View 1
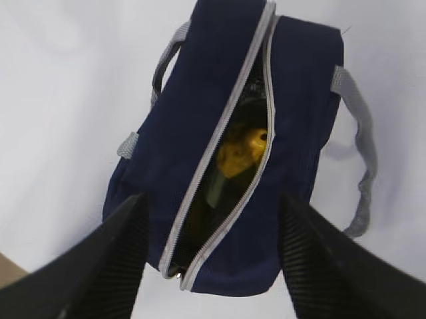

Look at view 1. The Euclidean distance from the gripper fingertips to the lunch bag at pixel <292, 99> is 5.5 in.
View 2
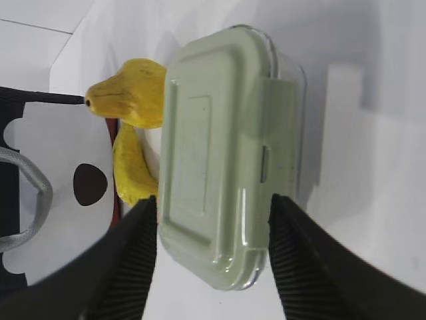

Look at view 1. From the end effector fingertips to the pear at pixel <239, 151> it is 7.3 in.
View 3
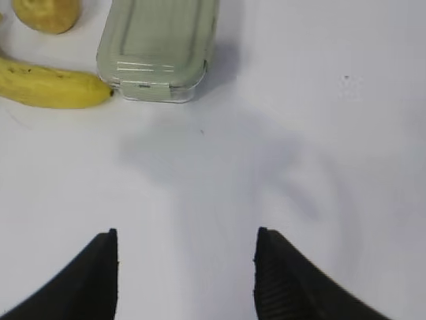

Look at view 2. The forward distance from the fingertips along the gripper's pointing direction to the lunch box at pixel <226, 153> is 2.1 in.
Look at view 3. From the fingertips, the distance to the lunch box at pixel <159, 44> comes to 10.7 in.
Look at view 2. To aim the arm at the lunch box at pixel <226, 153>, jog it 0.4 in right and 0.0 in up.
